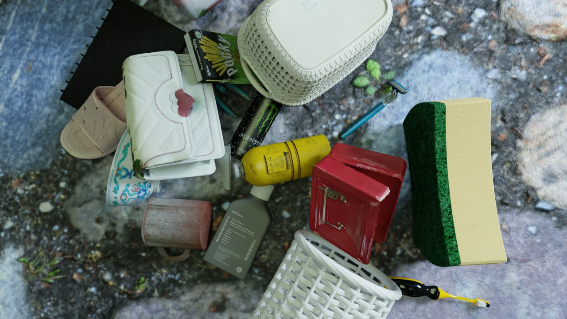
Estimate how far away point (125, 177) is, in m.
0.679
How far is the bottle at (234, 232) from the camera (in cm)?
73.7
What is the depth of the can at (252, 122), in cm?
73.7
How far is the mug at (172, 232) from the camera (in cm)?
73.0
